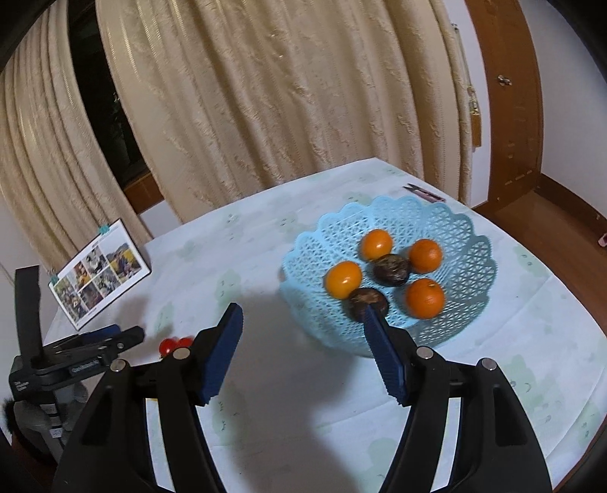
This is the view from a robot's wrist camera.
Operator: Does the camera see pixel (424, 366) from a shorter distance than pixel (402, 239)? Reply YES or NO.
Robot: YES
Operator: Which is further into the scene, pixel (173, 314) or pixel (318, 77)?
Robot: pixel (318, 77)
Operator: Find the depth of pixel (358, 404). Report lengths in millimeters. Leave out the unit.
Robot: 158
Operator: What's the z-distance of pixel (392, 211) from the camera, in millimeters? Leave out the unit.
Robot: 284
